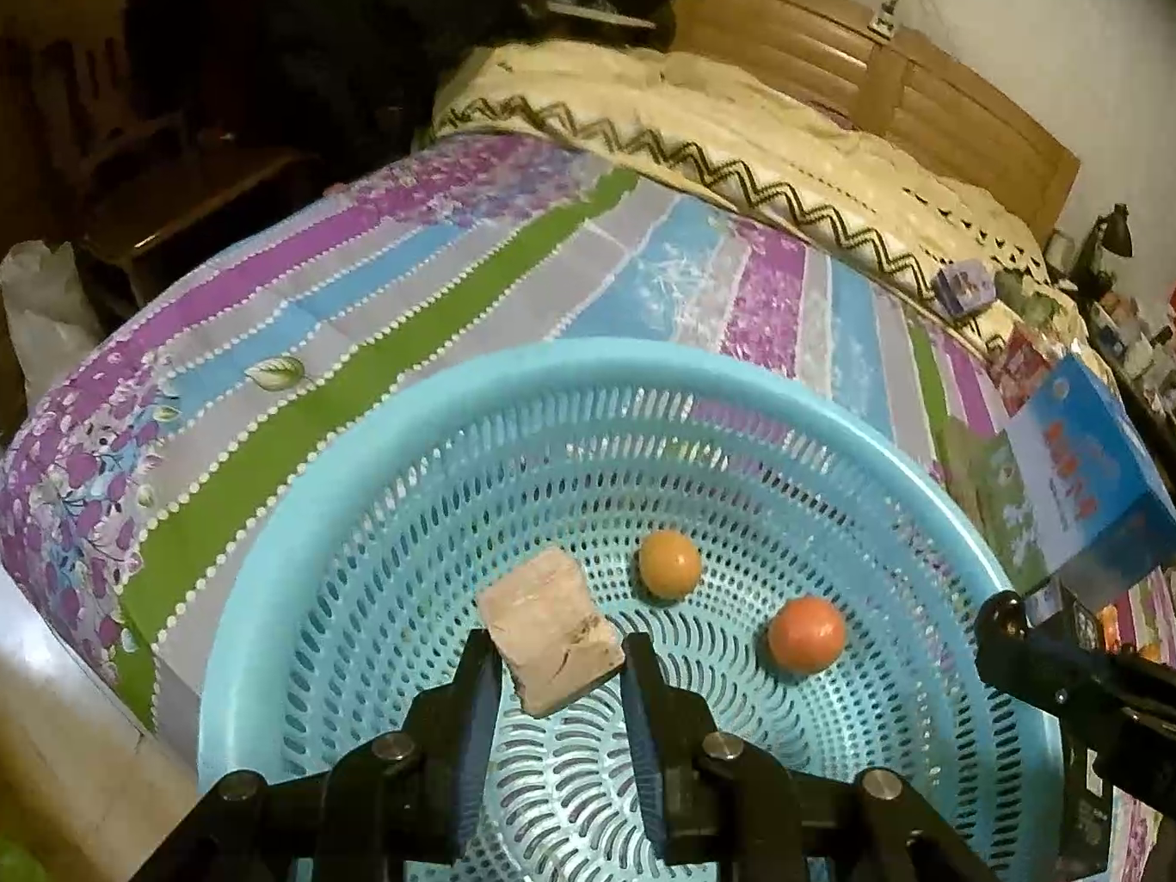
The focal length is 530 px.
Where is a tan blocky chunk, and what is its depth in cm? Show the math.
Position in the image: (551, 642)
Edges: (512, 569), (584, 694)
Apparent size = √((584 - 512)² + (694 - 569)²) = 144 px
Real size ≈ 3.3 cm
Depth = focal length · real size / apparent size = 530 · 3.3 / 144 = 12.1 cm
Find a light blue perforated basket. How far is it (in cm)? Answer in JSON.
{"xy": [362, 491], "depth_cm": 16.8}
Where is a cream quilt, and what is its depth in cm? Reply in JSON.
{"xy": [739, 138], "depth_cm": 66.9}
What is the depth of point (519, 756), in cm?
22.1
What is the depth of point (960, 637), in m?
0.221
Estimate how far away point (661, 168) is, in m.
0.655
